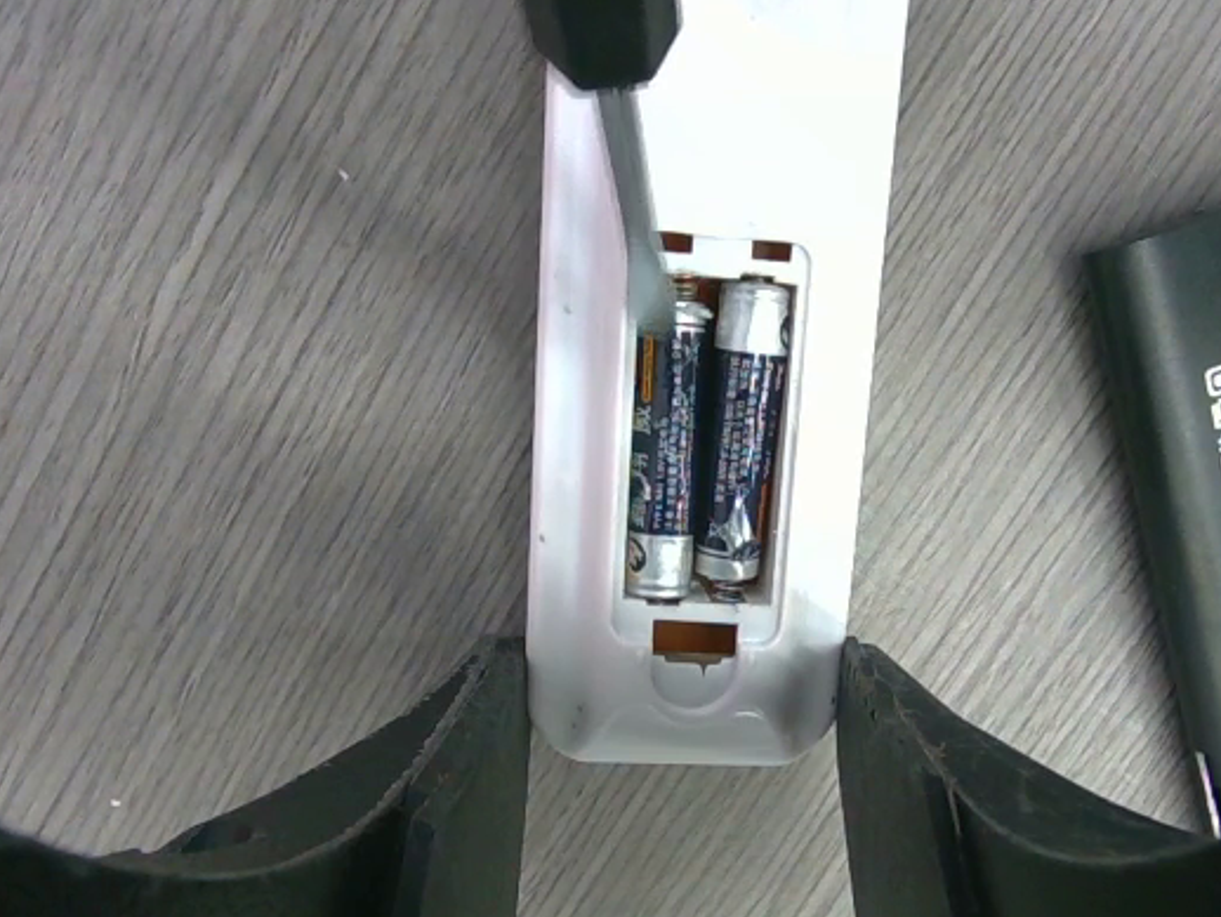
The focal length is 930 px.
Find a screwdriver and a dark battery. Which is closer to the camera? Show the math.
Screwdriver: at (602, 29), depth: about 7.6 cm
Dark battery: at (755, 307), depth: about 12.7 cm
Compare the depths: 7.6 < 12.7
Answer: screwdriver
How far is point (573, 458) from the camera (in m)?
0.130
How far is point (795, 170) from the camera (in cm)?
12.6
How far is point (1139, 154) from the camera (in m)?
0.149
